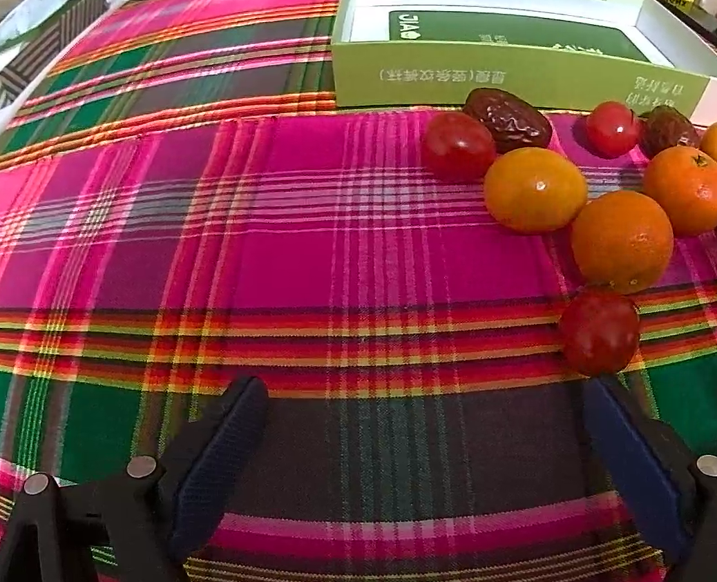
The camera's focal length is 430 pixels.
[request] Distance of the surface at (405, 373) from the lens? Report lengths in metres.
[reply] Somewhere near 0.127 metres.
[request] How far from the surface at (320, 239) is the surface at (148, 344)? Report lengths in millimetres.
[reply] About 75 millimetres.
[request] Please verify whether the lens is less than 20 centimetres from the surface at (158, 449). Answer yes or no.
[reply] yes
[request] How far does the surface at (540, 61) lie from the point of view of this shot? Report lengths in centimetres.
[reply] Around 16.5 centimetres.
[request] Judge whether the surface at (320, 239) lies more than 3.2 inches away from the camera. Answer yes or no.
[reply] yes
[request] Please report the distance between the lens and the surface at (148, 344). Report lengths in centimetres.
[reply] It's roughly 14.0 centimetres from the lens.
